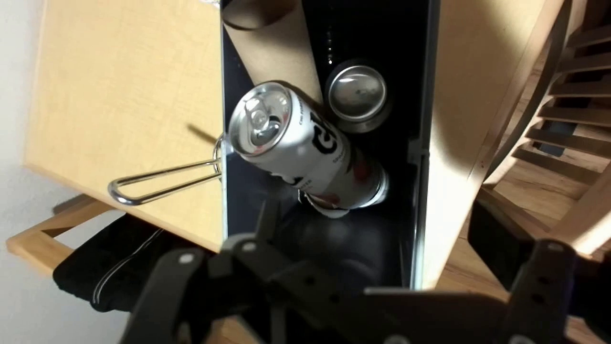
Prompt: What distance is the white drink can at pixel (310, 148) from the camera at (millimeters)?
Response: about 247mm

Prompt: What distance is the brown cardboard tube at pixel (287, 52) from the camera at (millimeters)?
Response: about 236mm

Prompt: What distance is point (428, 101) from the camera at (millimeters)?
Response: about 225mm

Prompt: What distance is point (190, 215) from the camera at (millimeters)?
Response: about 700mm

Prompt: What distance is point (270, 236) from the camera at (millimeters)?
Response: about 127mm

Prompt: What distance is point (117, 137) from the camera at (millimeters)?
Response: about 705mm

